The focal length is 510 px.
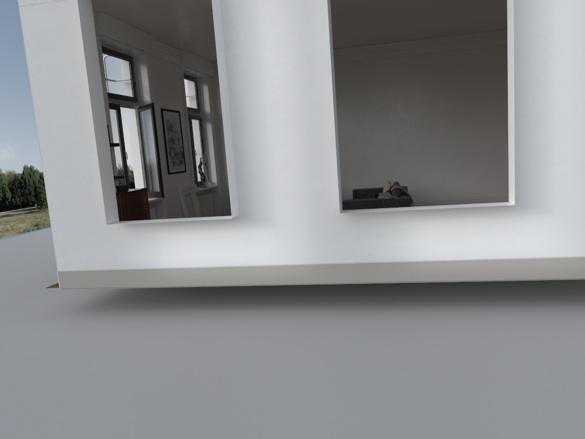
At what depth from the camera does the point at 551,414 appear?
12.0 ft

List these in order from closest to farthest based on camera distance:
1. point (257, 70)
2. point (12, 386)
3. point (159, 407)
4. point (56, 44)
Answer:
point (159, 407), point (12, 386), point (257, 70), point (56, 44)

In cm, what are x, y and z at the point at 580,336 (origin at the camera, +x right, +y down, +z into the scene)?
(284, 104, 500)

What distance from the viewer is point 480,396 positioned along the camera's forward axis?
156 inches

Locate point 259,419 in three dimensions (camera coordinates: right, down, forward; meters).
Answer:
(-0.26, 1.45, 3.88)

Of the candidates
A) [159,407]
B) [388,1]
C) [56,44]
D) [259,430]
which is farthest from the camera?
[388,1]

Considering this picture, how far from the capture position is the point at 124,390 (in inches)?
179

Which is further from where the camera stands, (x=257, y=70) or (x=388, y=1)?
(x=388, y=1)

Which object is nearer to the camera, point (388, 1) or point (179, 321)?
point (179, 321)

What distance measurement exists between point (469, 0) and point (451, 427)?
7822mm

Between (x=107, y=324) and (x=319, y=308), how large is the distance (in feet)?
8.88

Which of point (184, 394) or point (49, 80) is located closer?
point (184, 394)

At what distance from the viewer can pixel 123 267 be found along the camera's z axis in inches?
263

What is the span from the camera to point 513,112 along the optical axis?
5228 mm

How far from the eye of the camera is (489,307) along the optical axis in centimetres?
606

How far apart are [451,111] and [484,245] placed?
7.14 metres

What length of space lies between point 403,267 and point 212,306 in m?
2.65

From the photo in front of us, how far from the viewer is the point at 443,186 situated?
486 inches

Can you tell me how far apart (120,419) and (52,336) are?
2661mm

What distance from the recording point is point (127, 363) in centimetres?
517

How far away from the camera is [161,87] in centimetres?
1023

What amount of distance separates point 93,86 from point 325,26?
2.88 m

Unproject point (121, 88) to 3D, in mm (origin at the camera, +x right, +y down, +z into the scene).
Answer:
(-3130, -2590, 9265)
